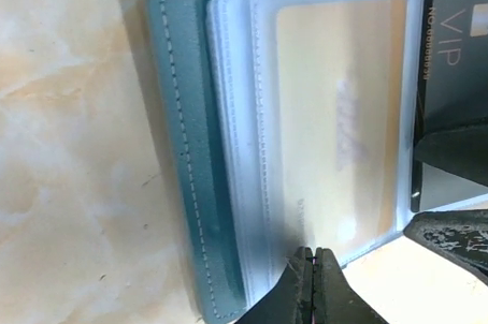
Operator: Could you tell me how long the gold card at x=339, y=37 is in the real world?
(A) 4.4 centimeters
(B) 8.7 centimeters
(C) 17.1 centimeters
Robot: (B)
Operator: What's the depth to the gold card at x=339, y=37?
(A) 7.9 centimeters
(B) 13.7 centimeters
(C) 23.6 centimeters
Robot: (B)
